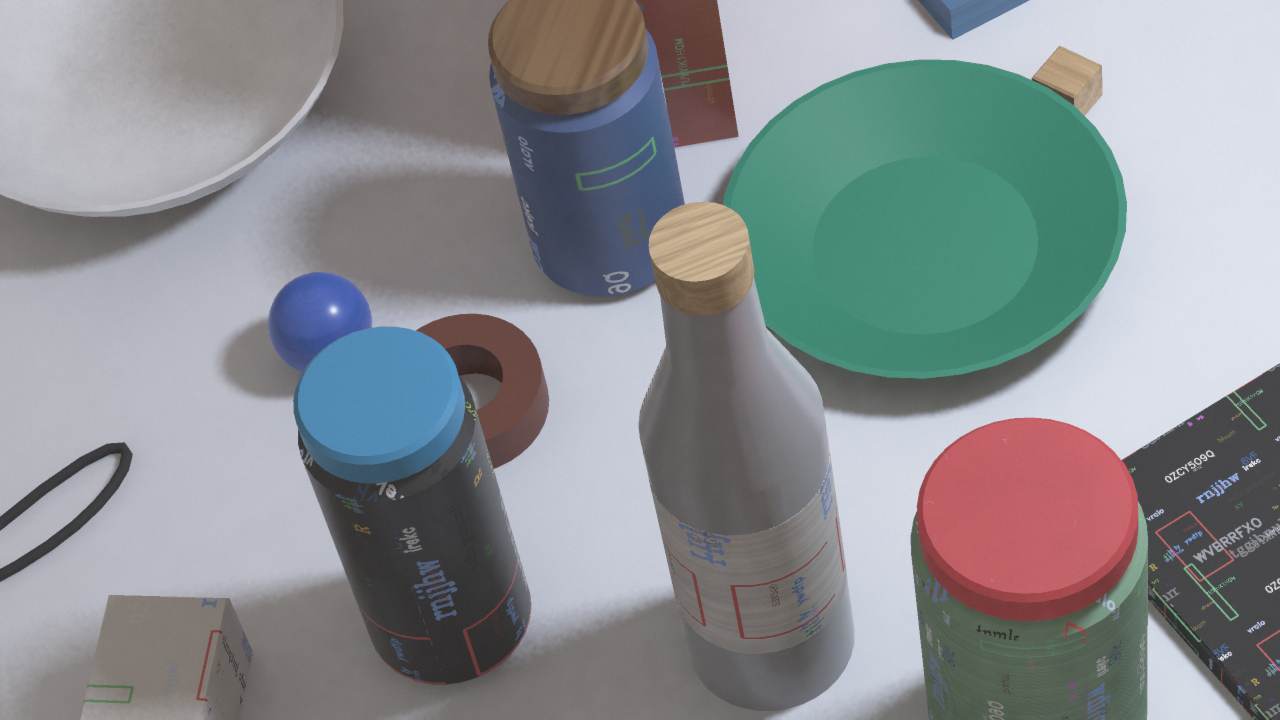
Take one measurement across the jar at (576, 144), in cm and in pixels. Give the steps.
Actual size ≈ 6.1 cm
Edges: (508, 157), (670, 127)
Apparent size = √((670 - 508)² + (157 - 127)²) = 165 px
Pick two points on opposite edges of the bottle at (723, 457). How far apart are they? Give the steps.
Actual size ≈ 5.9 cm
Edges: (647, 469), (828, 442)
Apparent size = √((828 - 647)² + (469 - 442)²) = 183 px
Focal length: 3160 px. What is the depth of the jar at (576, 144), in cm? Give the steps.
Distance from the camera = focal length · actual size / apparent size = 3160 · 6.1 / 165 = 116.8 cm
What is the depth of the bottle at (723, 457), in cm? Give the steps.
Distance from the camera = focal length · actual size / apparent size = 3160 · 5.9 / 183 = 101.9 cm
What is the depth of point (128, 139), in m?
1.299
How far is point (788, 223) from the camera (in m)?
1.223
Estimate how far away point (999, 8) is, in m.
1.280
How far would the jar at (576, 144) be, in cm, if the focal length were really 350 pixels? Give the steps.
Distance from the camera = focal length · actual size / apparent size = 350 · 6.1 / 165 = 12.9 cm
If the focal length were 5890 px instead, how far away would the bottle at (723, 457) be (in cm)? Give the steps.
Distance from the camera = focal length · actual size / apparent size = 5890 · 5.9 / 183 = 189.9 cm
